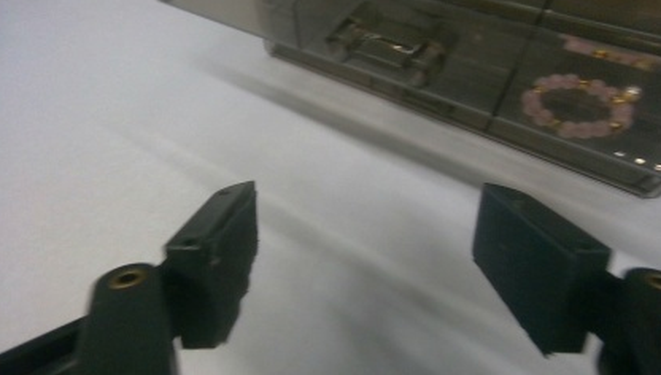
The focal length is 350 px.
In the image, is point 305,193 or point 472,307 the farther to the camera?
point 305,193

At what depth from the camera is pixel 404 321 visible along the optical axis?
0.14 m

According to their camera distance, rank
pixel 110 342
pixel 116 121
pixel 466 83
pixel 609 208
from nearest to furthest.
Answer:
pixel 110 342
pixel 466 83
pixel 609 208
pixel 116 121

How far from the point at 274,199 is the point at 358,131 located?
2.48 inches

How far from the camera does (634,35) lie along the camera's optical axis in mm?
126

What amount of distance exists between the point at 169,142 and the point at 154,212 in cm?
4.7

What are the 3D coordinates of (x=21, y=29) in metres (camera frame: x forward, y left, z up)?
(0.275, 0.247, 0.126)

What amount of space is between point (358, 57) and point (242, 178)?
0.334ft

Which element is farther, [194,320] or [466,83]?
[466,83]

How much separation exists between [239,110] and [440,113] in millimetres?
120

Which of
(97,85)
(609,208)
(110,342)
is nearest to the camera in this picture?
(110,342)

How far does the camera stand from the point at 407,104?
20.5 cm

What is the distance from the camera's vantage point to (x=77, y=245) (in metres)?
0.16

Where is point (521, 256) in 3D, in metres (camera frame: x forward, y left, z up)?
(0.078, -0.044, -0.016)

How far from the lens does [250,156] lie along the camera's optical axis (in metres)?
0.19

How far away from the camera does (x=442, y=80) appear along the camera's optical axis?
10.3 cm

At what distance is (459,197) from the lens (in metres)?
0.17

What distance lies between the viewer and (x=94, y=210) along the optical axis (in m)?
0.17

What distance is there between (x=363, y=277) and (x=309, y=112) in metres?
0.11

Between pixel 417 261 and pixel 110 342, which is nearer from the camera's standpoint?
pixel 110 342

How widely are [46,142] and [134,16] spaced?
136mm

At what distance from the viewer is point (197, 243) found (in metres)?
0.07

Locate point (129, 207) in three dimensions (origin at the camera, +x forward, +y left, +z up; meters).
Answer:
(0.175, 0.102, -0.010)
